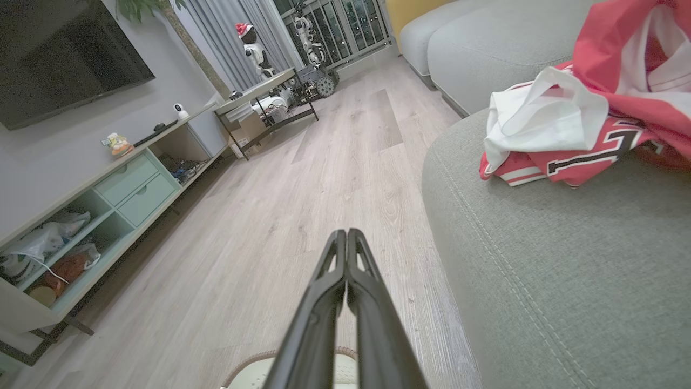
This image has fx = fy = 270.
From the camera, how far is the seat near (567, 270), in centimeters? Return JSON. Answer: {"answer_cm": 22.0}
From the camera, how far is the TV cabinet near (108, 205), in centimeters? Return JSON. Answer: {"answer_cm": 138.4}
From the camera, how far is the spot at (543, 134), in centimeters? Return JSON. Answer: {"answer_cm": 24.4}
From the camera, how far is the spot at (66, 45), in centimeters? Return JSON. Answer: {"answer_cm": 163.7}
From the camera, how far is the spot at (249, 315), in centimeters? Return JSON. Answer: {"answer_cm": 83.8}
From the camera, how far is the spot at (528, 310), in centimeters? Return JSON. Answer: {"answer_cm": 22.4}
